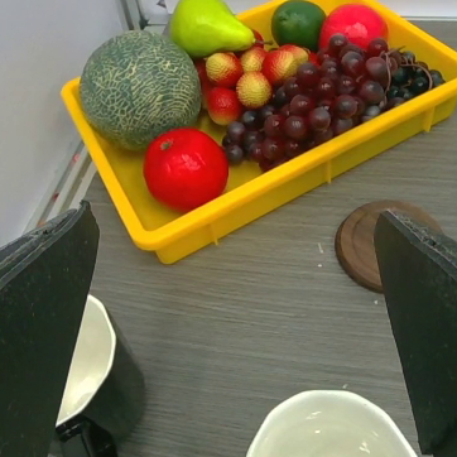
### Hooking the netted green melon and towing it rightward across the picture would take it which way, away from the centre or toward the centre?
Toward the centre.

### Reading the photo as a north-up map, which of the dark mug or the netted green melon would you reach first when walking in from its northern edge?
The netted green melon.

